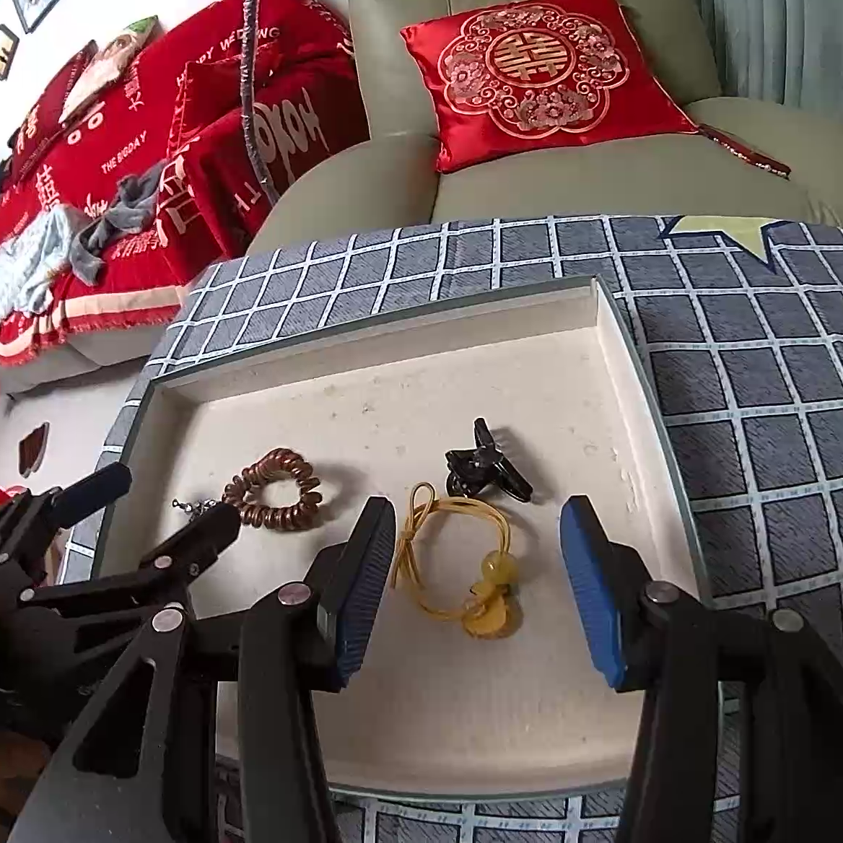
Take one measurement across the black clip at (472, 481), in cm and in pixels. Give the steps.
Actual size ~ 2.8 cm
Opposite edges: (452, 496), (505, 458)
Size in pixels = sqrt((505 - 452)**2 + (496 - 458)**2) = 65 px
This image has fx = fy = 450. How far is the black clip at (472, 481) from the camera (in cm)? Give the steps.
Distance = focal length * actual size / size in pixels = 450 * 2.8 / 65 = 19.4 cm
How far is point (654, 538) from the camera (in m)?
0.160
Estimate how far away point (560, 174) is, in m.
0.523
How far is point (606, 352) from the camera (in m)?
0.218
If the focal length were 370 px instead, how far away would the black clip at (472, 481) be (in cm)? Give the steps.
Distance = focal length * actual size / size in pixels = 370 * 2.8 / 65 = 15.9 cm
